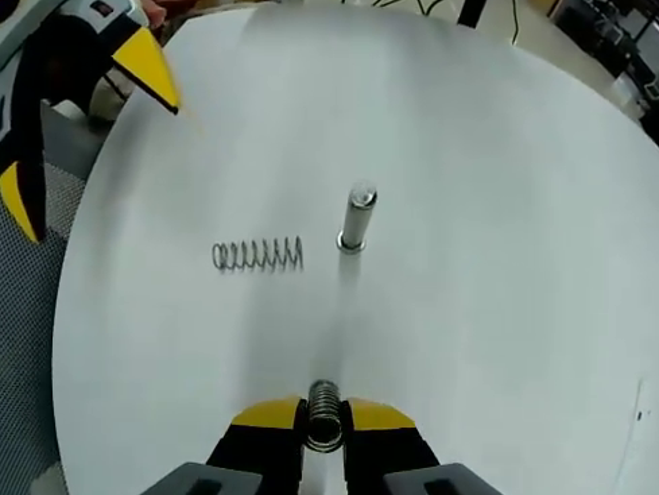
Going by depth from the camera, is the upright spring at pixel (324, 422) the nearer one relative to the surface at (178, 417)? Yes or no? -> yes
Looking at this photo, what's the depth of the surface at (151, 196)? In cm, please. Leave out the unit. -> 18.0
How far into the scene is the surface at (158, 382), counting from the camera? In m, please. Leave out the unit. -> 0.139
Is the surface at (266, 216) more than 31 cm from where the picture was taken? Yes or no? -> no
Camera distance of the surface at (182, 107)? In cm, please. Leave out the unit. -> 20.9
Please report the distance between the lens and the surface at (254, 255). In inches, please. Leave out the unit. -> 6.5
